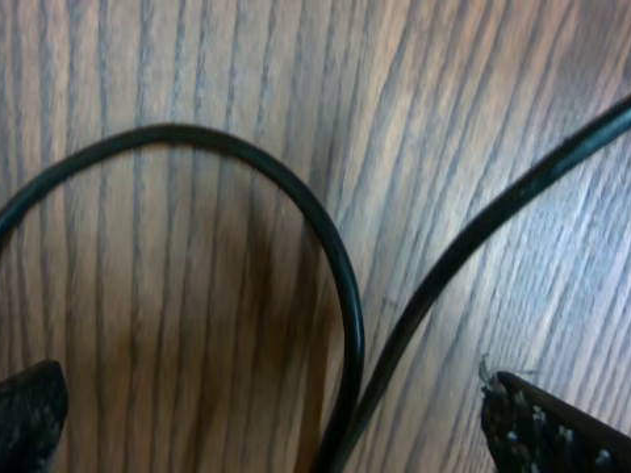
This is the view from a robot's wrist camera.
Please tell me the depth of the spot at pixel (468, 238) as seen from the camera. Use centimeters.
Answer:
Approx. 13.2 cm
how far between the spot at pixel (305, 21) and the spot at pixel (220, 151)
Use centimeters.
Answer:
Approx. 4.3 cm
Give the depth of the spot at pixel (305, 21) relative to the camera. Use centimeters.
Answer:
Approx. 11.8 cm
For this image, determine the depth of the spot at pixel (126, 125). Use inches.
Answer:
Approx. 4.6 in
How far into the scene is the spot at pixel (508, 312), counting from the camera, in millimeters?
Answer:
Approx. 137 mm
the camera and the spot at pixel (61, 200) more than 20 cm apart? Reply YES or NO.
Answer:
NO
